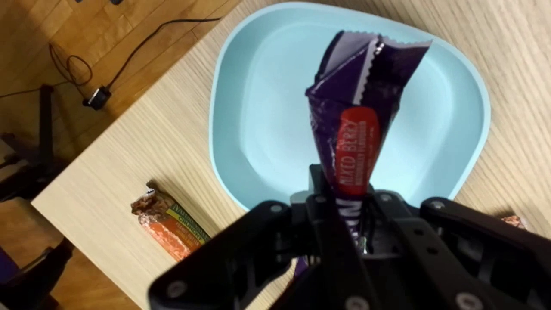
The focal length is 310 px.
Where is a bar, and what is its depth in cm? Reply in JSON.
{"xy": [366, 94], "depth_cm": 11.4}
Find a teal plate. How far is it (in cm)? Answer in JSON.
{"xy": [275, 112], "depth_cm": 26.0}
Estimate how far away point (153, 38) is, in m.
1.109
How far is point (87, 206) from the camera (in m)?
0.418
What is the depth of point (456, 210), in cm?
11.7
